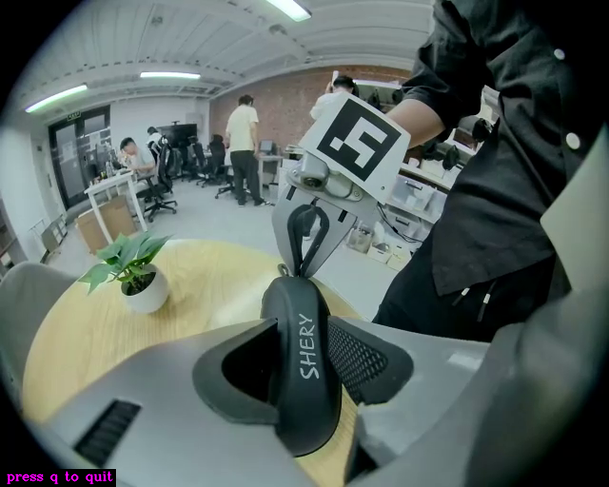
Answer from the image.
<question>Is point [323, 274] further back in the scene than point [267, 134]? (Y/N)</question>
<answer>N</answer>
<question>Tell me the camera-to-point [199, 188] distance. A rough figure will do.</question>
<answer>2.8 m</answer>
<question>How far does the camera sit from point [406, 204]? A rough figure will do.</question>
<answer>1.3 m</answer>
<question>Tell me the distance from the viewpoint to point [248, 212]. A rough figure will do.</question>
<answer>2.1 m</answer>
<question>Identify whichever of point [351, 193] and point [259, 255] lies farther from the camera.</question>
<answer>point [259, 255]</answer>
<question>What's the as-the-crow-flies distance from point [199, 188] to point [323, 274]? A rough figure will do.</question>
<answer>3.3 m</answer>
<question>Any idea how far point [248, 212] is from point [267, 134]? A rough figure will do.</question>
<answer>2.0 m</answer>
